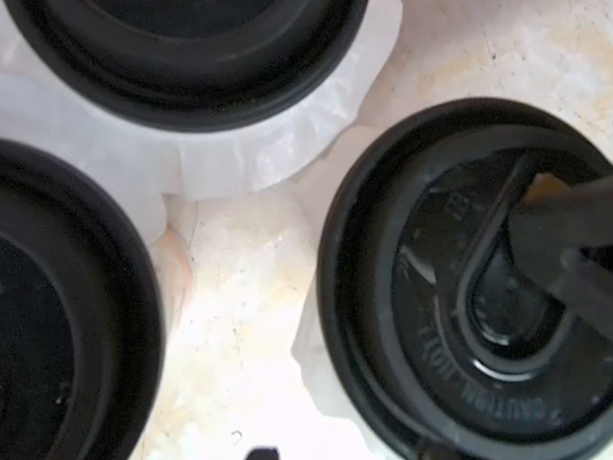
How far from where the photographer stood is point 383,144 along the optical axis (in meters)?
0.130

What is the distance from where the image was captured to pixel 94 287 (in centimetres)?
11.9

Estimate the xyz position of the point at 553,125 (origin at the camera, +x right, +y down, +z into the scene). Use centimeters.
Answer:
(6.2, -2.5, 13.1)

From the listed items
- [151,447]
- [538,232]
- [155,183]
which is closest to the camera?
[538,232]

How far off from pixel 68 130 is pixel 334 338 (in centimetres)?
7.5

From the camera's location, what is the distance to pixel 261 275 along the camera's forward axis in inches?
12.00

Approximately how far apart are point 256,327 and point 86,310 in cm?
19.2

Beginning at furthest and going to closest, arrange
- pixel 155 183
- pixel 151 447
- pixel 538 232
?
pixel 151 447, pixel 155 183, pixel 538 232

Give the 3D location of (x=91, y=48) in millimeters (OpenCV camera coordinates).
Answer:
(-45, -36, 116)

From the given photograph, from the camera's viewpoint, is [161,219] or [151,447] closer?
[161,219]

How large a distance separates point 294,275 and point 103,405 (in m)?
0.189

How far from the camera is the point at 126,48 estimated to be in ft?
0.365

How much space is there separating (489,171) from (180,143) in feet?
0.238

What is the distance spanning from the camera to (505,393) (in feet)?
0.397

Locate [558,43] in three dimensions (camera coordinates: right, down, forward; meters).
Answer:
(0.156, -0.108, 0.319)

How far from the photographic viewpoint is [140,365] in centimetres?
13.0

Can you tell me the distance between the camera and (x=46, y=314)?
0.381 ft

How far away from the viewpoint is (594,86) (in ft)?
1.053

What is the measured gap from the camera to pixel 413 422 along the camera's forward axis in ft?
0.395

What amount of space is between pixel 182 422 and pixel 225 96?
21.7 centimetres

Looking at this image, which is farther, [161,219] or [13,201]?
[161,219]

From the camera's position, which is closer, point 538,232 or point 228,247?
point 538,232
